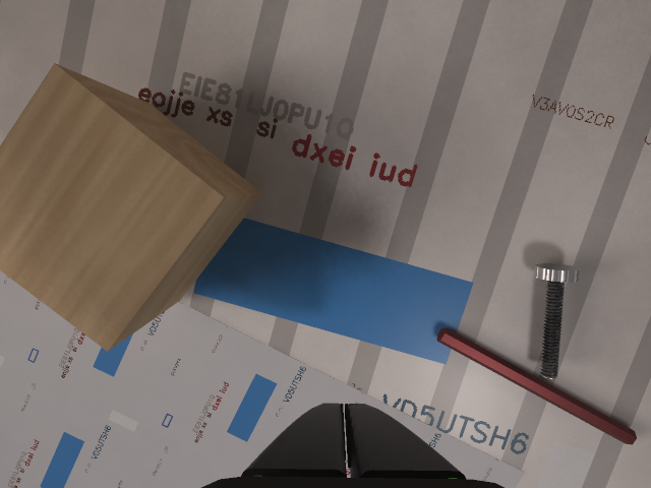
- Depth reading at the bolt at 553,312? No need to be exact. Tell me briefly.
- Estimated at 6 in.
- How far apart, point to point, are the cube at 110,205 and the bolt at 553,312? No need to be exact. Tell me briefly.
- My estimate is 6 in.
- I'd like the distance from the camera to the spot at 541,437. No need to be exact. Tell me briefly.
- The camera is 7 in from the spot at 541,437.
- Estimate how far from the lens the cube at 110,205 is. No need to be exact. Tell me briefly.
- 4 in.
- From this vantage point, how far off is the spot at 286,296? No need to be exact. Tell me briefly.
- 7 in.
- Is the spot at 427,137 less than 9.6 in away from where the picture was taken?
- Yes.
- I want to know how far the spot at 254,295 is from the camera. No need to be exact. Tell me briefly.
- Roughly 7 in.
